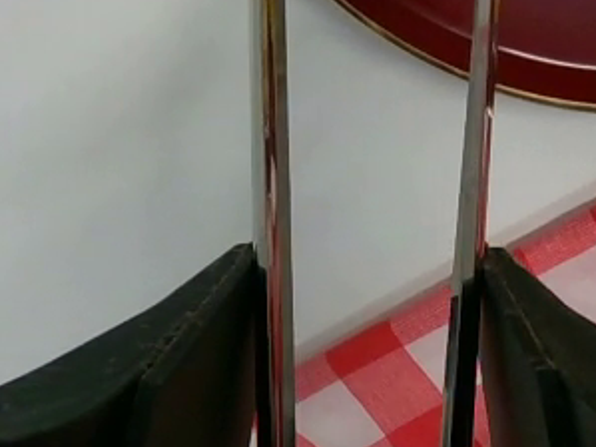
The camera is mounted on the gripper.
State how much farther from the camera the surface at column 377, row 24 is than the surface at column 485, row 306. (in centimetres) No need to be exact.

12

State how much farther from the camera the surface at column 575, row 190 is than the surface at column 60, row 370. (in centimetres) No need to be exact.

18

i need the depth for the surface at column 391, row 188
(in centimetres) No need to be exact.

29

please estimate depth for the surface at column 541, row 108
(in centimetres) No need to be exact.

26

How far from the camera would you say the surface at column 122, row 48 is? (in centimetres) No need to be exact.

29

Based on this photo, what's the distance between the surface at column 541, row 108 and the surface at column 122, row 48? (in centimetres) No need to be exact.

15

